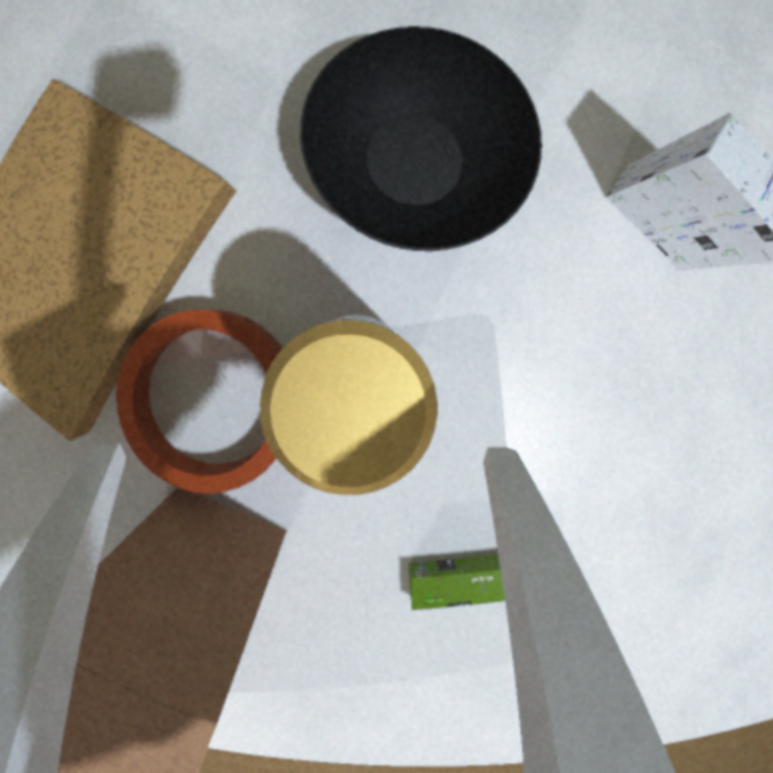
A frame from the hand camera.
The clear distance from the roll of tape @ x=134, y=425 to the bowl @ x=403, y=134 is 69 mm.
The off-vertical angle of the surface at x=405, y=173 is 90°.
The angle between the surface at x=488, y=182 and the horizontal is 48°.
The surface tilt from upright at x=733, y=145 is 90°.
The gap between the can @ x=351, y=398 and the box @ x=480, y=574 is 91 mm.
